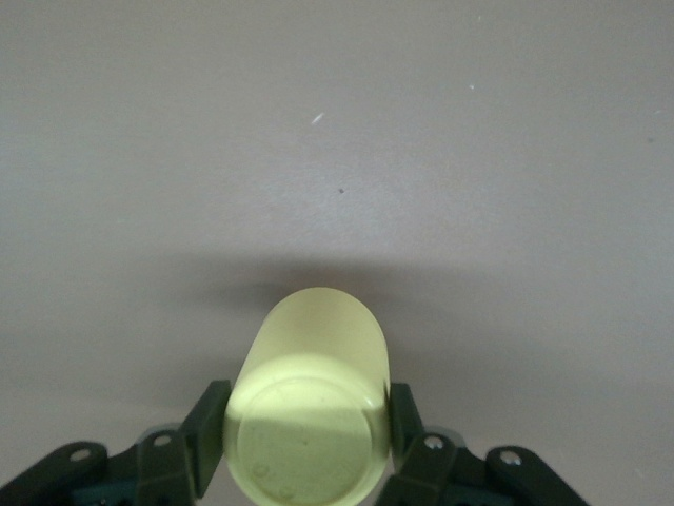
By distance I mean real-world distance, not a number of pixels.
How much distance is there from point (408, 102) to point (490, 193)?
0.07 m

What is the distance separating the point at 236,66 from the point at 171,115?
48mm

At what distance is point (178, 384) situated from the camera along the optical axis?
0.24 metres

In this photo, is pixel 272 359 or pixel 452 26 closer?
pixel 272 359

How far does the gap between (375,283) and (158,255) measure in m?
0.13

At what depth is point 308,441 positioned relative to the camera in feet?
0.42

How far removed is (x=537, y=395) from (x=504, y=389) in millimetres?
20

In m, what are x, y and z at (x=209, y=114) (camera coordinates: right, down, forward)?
(-0.076, -0.082, 0.237)

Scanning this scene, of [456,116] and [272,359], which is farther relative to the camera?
[456,116]

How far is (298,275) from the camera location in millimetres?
240

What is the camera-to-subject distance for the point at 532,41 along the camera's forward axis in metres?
0.23

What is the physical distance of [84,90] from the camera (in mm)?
237

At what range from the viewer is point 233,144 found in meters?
0.24

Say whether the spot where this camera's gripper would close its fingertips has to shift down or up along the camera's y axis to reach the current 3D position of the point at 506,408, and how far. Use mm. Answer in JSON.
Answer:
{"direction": "down", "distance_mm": 32}

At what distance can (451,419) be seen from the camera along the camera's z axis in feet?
0.80

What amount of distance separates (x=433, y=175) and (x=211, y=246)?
137mm

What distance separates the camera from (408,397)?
0.465ft

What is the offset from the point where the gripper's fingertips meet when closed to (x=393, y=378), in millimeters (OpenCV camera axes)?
(43, 14, 79)

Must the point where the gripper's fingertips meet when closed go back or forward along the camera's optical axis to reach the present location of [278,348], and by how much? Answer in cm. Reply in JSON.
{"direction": "back", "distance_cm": 2.0}

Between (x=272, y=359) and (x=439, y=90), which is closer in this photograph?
(x=272, y=359)

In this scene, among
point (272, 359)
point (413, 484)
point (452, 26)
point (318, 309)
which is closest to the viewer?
point (413, 484)

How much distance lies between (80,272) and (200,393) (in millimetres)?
102

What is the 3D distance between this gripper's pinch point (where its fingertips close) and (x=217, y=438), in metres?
0.04

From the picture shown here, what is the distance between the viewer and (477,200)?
0.24 m

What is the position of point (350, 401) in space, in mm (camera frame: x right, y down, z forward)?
(3, 46, 128)

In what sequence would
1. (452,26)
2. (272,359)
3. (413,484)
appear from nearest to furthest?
(413,484), (272,359), (452,26)

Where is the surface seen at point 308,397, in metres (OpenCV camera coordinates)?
(-0.010, 0.045, 0.128)
